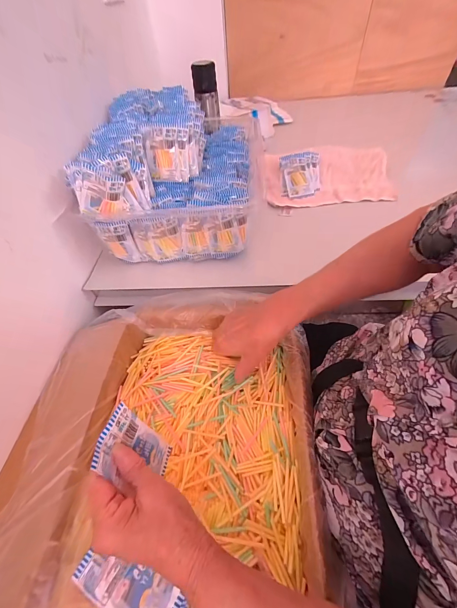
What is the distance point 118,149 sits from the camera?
485 mm

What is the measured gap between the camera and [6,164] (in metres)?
0.899

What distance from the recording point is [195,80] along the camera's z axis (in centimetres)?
73.4

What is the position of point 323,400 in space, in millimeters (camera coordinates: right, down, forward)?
(121, 124, 336)

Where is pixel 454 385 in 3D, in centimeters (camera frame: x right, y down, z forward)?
(16.2, 5.9, 18.9)

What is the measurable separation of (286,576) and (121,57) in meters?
1.557

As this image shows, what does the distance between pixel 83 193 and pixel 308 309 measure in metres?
0.394

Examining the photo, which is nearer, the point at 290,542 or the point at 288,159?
the point at 290,542

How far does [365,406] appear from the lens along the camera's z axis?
0.277 meters

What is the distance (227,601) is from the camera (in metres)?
0.185

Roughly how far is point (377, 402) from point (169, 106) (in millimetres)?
710

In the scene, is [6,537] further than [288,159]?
No

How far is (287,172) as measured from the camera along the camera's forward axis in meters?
0.676

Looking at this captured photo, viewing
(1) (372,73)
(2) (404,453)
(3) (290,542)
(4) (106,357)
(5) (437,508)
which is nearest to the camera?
(5) (437,508)

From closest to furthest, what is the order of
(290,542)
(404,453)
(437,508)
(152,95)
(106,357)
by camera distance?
1. (437,508)
2. (404,453)
3. (290,542)
4. (106,357)
5. (152,95)

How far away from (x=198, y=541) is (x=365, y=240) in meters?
0.364

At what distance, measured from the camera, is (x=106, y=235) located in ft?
1.614

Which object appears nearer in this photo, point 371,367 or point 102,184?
point 371,367

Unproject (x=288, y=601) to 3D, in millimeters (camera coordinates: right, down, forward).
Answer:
(46, 233, 198)

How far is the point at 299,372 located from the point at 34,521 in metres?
0.343

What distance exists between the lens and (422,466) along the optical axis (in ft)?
0.626

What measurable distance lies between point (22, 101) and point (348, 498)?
117.3 cm

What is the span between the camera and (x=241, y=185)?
0.549 meters
